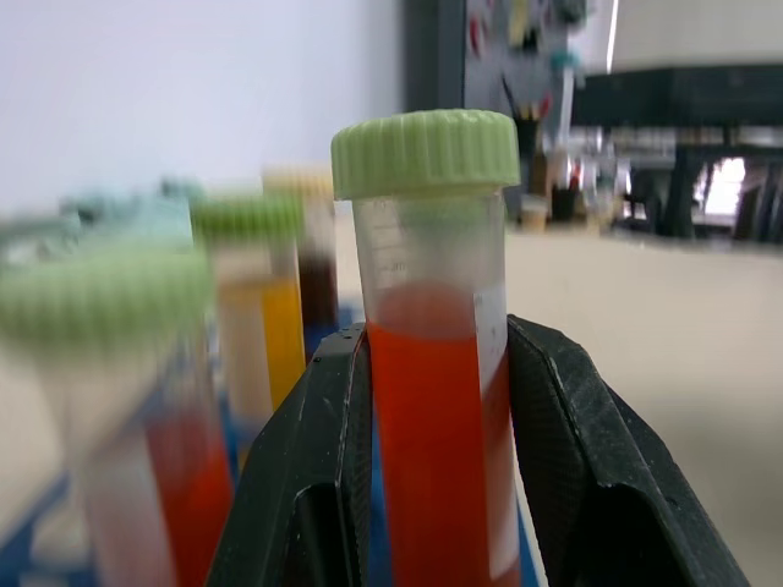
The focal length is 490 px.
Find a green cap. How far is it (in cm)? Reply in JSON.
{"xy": [436, 152], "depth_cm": 7.2}
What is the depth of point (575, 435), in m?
0.06
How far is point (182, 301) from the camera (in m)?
0.08
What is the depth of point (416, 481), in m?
0.09
